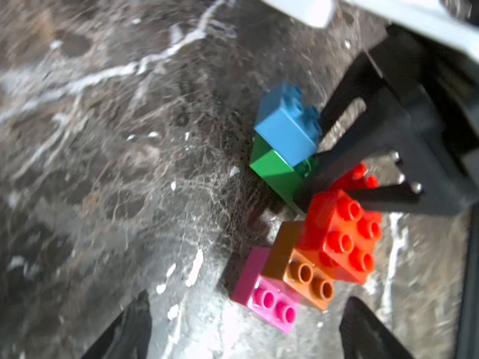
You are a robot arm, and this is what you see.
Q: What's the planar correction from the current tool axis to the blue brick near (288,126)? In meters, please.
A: right 0.025 m, up 0.031 m
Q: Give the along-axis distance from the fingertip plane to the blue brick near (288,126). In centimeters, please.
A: 7.5 cm
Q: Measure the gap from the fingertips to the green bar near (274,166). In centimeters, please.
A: 8.3 cm
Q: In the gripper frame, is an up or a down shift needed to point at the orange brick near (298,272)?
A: down
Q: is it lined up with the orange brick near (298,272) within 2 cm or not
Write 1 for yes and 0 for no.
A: 0
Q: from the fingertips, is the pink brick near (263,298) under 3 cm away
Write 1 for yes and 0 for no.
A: 0
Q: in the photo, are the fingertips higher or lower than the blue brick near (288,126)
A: lower
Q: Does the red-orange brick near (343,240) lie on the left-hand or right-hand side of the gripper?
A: right
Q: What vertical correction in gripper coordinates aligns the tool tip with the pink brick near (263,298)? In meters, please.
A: down 0.044 m
